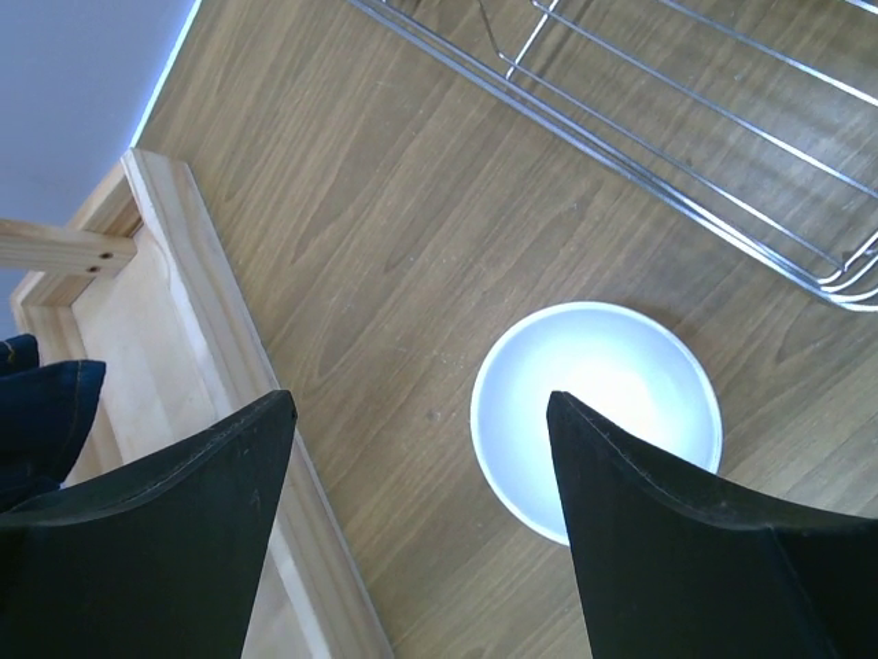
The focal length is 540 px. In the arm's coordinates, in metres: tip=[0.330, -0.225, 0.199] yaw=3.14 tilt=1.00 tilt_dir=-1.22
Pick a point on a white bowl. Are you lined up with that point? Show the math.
White bowl: at (596, 350)
Going straight down, the gripper lands at: (576, 378)
Offset right in the image: about 0.012 m
Offset up in the image: about 0.015 m
Image right, in the arm's axes = (cos(yaw), sin(yaw)) = (cos(3.14), sin(3.14)) = (-1.000, 0.002)
Image up, in the arm's axes = (-sin(yaw), cos(yaw)) = (-0.002, -1.000)
Move = offset right * image right + offset up * image up = 0.012 * (-1.000, 0.002) + 0.015 * (-0.002, -1.000) = (-0.012, -0.015) m
Goal = tip + move = (0.330, -0.225) + (-0.012, -0.015) = (0.318, -0.240) m
Distance to move = sqrt((-0.012)^2 + (-0.015)^2) = 0.019 m
Lined up (within 0.02 m)? 0.019 < 0.02, so yes
